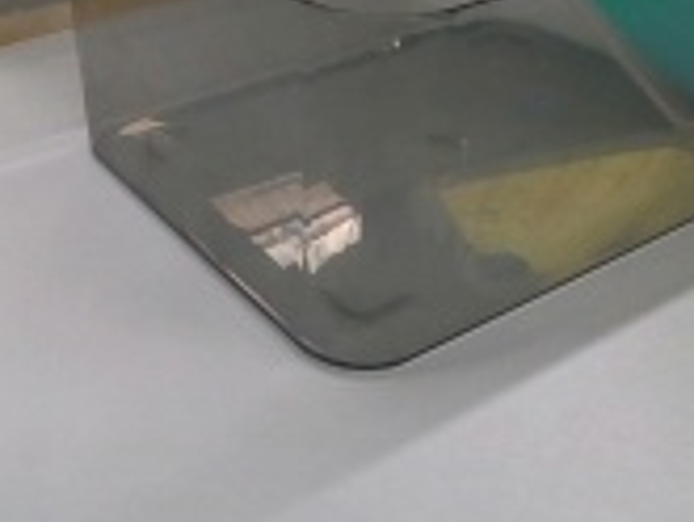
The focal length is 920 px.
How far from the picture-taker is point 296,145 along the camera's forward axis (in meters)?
0.217

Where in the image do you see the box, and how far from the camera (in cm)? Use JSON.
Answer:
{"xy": [468, 153], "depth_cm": 21.8}

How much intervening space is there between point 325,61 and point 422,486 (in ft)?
0.323

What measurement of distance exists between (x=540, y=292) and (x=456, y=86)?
0.295ft

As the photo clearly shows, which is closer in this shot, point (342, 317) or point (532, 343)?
point (342, 317)

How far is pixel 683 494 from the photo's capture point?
8.71 inches

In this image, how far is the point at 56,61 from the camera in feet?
1.298

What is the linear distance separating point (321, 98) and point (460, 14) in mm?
34

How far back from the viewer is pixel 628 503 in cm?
21.8

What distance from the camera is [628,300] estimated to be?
27.8 centimetres

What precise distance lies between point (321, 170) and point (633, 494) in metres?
0.101

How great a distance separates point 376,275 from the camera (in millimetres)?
226

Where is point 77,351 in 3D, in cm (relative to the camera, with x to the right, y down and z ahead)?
(-7.4, 2.5, 24.4)

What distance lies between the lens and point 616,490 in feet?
0.725

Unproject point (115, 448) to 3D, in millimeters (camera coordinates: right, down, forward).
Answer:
(-56, 45, 217)

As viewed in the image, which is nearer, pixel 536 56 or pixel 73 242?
pixel 536 56

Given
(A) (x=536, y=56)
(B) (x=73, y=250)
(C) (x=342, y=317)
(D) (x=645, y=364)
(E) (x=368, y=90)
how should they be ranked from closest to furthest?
1. (E) (x=368, y=90)
2. (A) (x=536, y=56)
3. (C) (x=342, y=317)
4. (D) (x=645, y=364)
5. (B) (x=73, y=250)

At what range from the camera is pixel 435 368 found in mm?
249
